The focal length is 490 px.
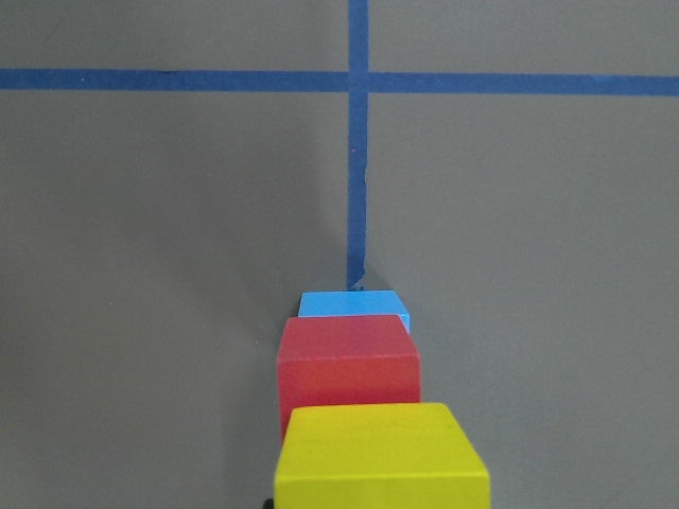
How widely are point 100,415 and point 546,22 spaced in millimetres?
316

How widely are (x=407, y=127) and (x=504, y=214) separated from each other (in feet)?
0.23

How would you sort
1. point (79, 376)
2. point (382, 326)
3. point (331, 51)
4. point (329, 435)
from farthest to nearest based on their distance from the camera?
point (79, 376)
point (331, 51)
point (382, 326)
point (329, 435)

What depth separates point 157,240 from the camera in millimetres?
259

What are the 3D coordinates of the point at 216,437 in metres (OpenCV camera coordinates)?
(-0.069, 0.102, 0.278)

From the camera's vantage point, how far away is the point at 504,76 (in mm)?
253

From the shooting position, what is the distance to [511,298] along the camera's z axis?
10.72 inches

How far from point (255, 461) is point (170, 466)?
0.05 metres

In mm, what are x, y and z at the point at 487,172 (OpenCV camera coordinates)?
(78, -45, 260)

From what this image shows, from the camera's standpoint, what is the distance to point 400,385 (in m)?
0.17

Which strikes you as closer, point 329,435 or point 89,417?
point 329,435

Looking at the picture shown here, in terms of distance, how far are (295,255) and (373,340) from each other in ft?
0.31

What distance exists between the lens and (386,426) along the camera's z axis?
14.1cm

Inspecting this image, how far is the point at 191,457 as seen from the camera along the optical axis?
280mm

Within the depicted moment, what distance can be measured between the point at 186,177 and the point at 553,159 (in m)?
0.19

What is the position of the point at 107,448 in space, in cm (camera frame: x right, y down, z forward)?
(-13.1, 10.8, 27.7)

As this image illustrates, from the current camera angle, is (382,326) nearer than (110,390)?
Yes

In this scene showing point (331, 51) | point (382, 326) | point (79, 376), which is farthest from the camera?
point (79, 376)

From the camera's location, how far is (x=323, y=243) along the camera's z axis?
0.26 m

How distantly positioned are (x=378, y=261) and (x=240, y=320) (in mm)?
82

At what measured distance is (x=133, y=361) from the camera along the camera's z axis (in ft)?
0.88

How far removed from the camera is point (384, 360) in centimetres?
16.9
